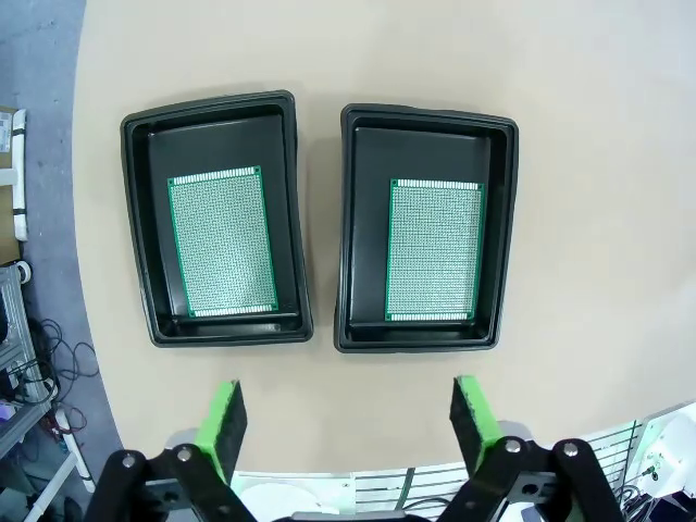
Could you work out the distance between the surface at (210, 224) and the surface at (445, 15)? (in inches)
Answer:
10.4 in
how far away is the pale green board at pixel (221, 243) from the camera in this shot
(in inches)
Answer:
12.1 in
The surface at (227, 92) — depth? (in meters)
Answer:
0.282 m
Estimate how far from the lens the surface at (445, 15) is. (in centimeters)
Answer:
27.7 cm
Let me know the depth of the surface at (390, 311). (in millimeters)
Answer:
329 mm
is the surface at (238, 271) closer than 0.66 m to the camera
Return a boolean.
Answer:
True
